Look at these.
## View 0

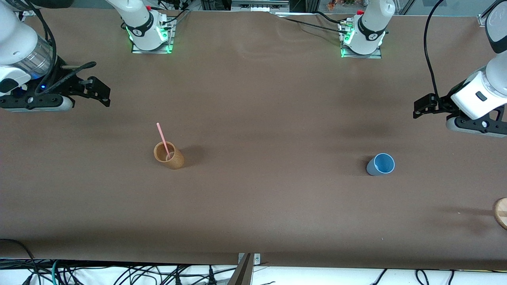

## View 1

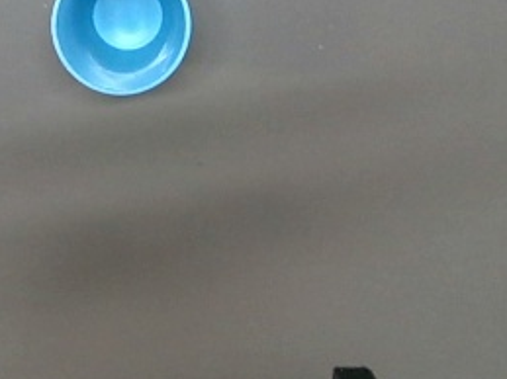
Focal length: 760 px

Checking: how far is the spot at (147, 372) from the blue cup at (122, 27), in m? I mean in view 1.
0.262 m.
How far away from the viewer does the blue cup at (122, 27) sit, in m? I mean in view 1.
0.513 m.
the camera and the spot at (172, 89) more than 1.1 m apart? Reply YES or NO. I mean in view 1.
NO.
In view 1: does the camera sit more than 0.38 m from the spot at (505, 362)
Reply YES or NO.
YES.
